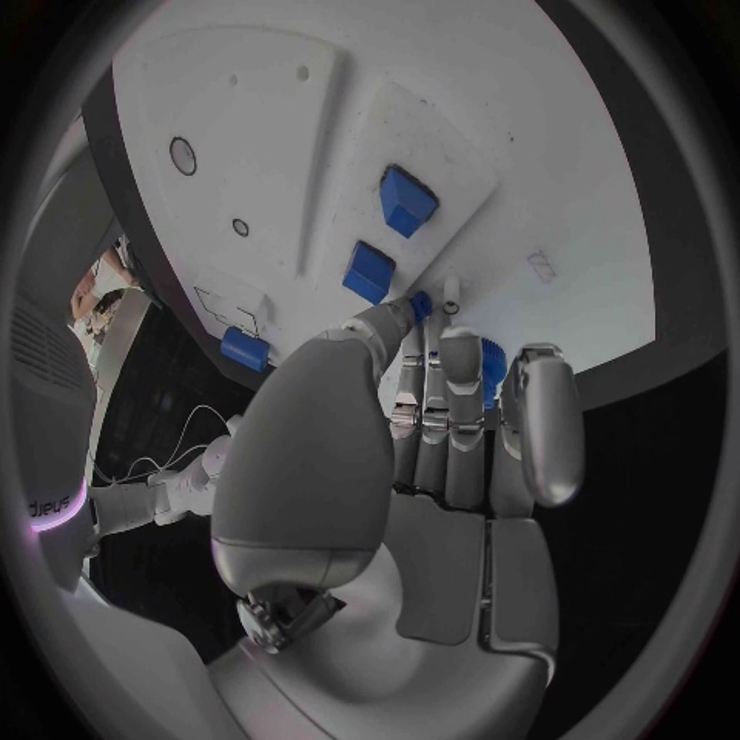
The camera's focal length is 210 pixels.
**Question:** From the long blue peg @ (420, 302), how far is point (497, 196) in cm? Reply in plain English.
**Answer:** 6.2 centimeters

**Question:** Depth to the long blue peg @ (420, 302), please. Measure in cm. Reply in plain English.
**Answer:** That's 11.6 centimeters.

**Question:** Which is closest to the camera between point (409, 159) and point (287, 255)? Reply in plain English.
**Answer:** Point (409, 159).

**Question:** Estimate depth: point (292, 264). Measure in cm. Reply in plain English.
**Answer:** I'd estimate 11.9 centimeters.

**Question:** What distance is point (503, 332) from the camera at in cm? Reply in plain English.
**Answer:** I'd estimate 12.9 centimeters.

